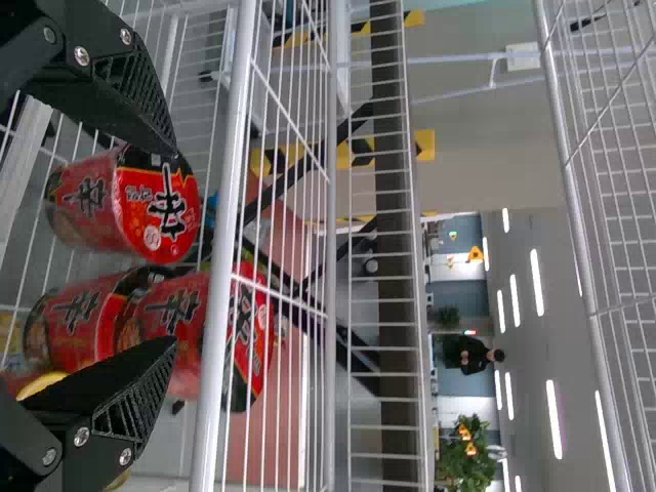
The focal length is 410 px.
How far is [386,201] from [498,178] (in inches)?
59.18

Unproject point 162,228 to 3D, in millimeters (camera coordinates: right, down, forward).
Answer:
(-187, -17, 443)

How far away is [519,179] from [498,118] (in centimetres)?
43.0

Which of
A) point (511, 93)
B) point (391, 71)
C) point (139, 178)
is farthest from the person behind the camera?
point (511, 93)

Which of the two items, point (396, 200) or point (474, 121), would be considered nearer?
point (396, 200)

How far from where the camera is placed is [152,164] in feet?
1.422

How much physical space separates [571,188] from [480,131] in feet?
3.941

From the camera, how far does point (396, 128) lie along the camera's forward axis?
21.63 inches

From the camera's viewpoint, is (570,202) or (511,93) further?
(511,93)

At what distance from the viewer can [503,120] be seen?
60.36 inches

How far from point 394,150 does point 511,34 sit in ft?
4.770

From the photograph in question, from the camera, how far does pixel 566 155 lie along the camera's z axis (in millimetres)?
457

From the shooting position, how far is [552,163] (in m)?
1.704

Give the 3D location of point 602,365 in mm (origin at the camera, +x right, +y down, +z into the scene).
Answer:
(264, 120, 392)

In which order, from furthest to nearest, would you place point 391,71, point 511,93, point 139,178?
point 511,93 → point 391,71 → point 139,178

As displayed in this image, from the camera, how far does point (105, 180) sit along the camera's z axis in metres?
0.389

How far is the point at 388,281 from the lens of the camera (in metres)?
0.517

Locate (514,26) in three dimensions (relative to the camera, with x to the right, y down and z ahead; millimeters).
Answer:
(741, -891, 1635)

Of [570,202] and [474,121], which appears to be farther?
[474,121]

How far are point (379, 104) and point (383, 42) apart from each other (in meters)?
0.102

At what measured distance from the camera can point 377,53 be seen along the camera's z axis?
1.952 ft

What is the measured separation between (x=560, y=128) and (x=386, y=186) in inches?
8.41

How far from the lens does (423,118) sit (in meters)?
1.628
